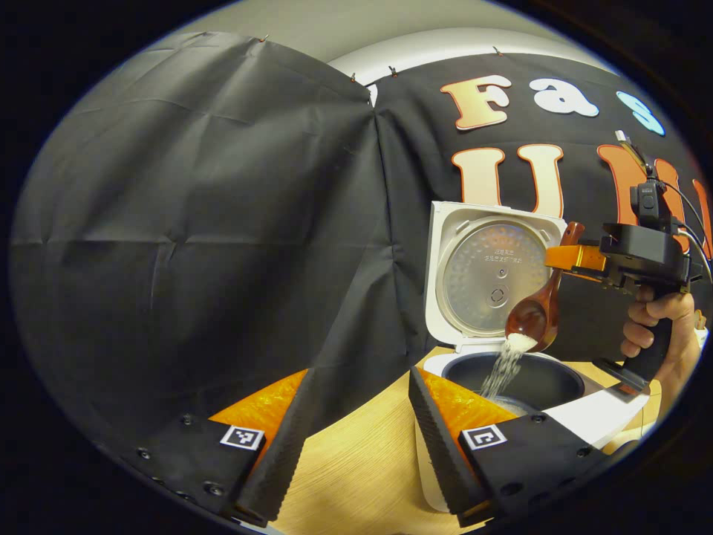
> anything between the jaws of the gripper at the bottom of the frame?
No, its jaws are open and empty.
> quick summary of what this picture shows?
A hand-held gripper tips a reddish-brown spoon to pour white grains into an open cooker on a wooden table, with a black sheet and big letters behind, seen past another gripper's open jaws.
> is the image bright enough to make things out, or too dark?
Bright enough, with dark fisheye corners
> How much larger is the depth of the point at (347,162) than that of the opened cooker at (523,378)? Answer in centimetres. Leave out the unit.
50.7
